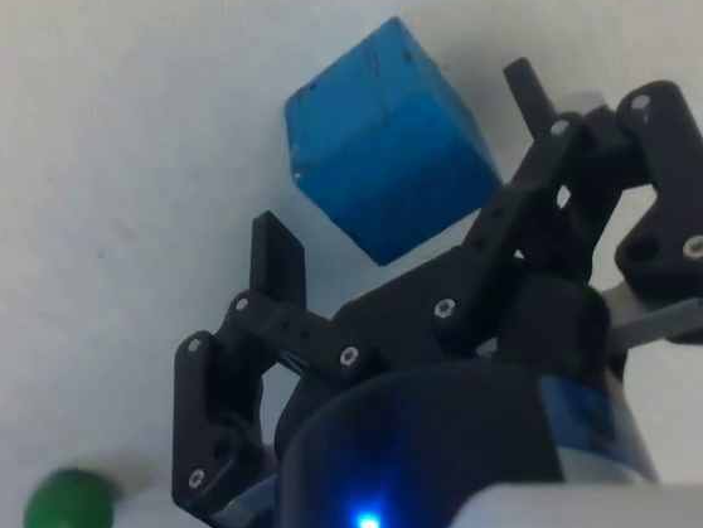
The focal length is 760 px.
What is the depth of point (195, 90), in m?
0.266
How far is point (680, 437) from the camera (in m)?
0.430
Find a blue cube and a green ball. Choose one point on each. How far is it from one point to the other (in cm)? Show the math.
Blue cube: pixel (389, 136), depth ~ 22.7 cm
Green ball: pixel (69, 513), depth ~ 37.7 cm
Gap across the image ~ 21.2 cm
Depth gap = 37.7 - 22.7 = 15.0 cm
Distance = sqrt(gap across the image**2 + depth gap**2) = sqrt(21.2**2 + 15.0**2) = 26.0 cm
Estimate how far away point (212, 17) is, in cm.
24.9
